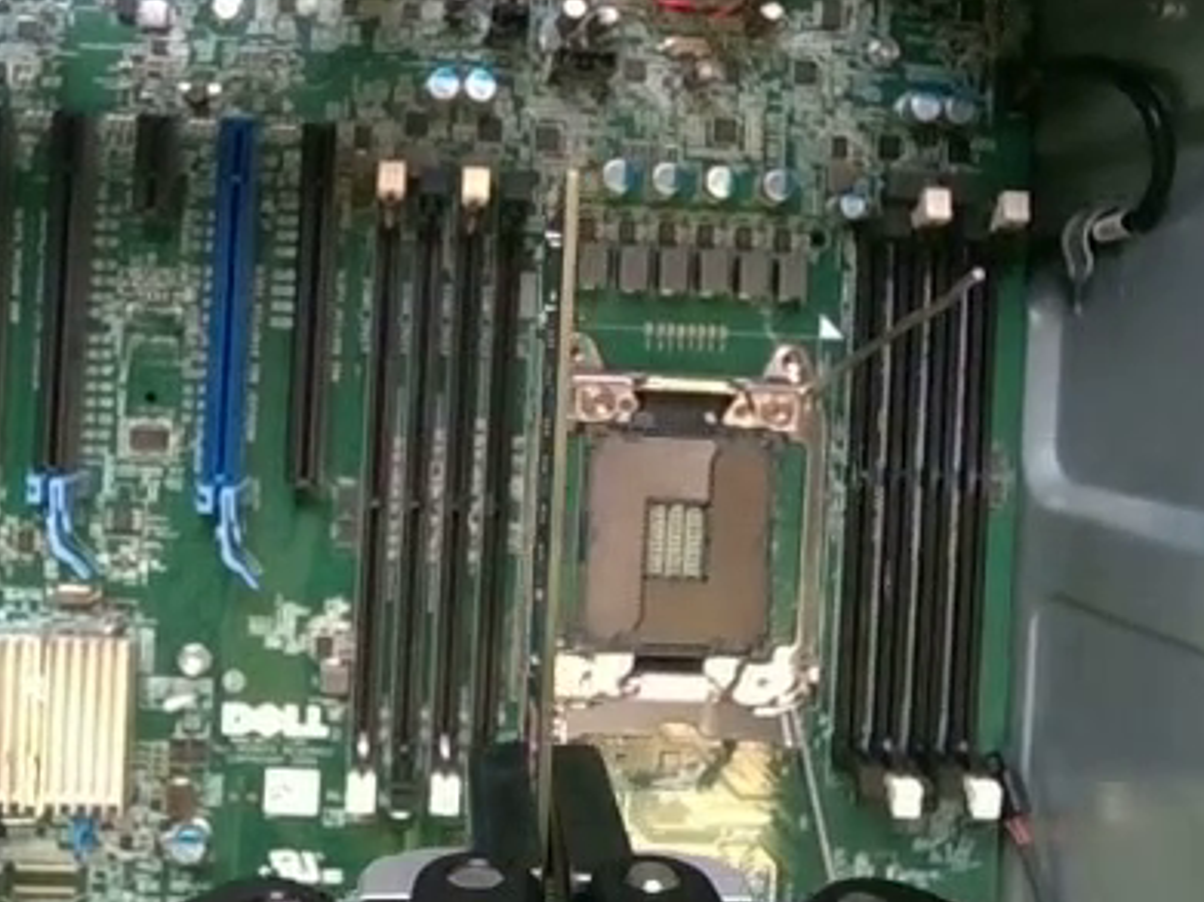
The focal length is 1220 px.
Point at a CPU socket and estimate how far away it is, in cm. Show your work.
Location: (678, 531)
Opposite edges: (682, 720), (697, 379)
Apparent size = sqrt((697 - 682)**2 + (720 - 379)**2) = 341 px
Actual size ~ 8.7 cm
Distance from the camera = focal length * actual size / apparent size = 1220 * 8.7 / 341 = 31.1 cm
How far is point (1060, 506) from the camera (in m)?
0.305
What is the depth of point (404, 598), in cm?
30.7
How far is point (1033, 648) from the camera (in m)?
0.310
